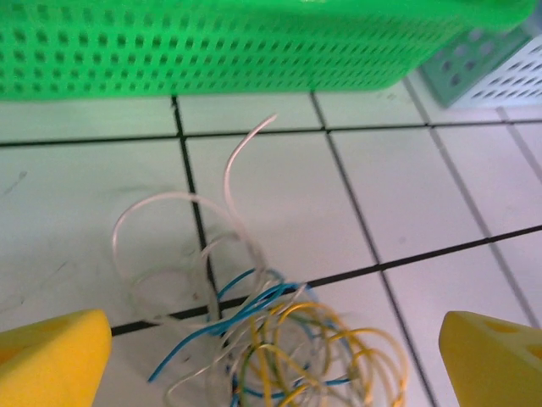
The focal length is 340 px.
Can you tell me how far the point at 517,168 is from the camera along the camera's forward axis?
284mm

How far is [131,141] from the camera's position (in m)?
0.186

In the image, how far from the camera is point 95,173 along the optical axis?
172 millimetres

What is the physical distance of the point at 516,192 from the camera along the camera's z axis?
0.270m

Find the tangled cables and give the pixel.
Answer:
(279,340)

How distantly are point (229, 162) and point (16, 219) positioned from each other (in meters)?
0.108

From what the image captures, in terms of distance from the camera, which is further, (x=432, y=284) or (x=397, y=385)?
(x=432, y=284)

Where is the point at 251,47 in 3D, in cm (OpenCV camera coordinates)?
(-0.9, -7.9, 16.8)

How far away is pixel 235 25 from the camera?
15.0cm

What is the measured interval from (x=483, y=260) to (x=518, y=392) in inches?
7.35

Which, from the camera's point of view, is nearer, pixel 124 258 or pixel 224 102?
pixel 124 258

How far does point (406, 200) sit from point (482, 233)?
0.209 feet

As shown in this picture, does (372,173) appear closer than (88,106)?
No

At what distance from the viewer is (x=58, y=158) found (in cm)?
17.0

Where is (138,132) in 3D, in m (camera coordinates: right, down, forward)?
(-0.074, -0.041, 0.190)

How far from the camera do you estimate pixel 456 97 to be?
274mm

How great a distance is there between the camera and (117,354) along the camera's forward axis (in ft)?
0.465

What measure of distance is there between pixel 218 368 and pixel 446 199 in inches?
7.59
